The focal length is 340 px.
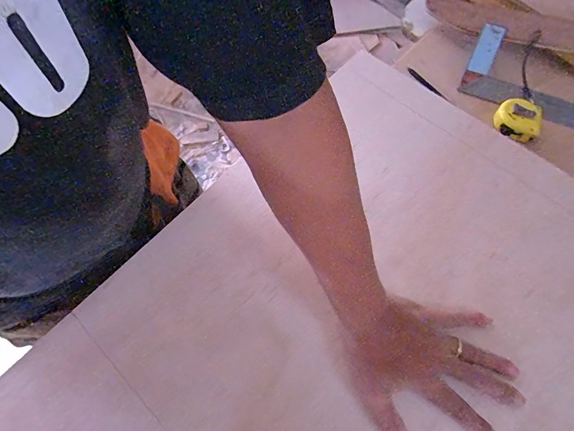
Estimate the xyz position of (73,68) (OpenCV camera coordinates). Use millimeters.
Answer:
(-115, -79, 191)

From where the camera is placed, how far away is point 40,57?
0.174 m

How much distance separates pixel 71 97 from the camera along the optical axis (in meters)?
0.201

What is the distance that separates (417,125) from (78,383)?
0.550m

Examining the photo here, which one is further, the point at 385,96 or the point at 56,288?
the point at 385,96

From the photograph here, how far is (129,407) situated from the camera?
1.257 feet

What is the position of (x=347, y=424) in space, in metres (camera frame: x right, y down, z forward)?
(0.067, 0.229, 0.375)

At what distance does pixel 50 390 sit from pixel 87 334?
0.222 feet

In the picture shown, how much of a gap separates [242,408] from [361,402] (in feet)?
0.440

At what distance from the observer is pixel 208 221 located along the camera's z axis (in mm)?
450

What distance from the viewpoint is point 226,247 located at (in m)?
0.448

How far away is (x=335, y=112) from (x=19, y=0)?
186 millimetres

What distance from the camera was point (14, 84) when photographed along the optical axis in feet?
0.575

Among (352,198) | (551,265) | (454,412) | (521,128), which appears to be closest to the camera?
(352,198)

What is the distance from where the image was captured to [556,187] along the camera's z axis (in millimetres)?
450

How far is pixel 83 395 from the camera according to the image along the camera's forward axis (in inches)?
15.50

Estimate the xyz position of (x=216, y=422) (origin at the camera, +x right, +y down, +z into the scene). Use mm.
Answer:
(-77, 229, 384)

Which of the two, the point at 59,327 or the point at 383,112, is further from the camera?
the point at 383,112

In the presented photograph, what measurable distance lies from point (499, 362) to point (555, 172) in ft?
0.897

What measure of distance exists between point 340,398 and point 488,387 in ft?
0.531

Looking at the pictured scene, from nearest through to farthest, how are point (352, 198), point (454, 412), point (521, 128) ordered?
point (352, 198) → point (454, 412) → point (521, 128)

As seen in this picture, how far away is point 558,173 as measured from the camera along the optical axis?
0.457 m

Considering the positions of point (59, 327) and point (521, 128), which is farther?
point (521, 128)
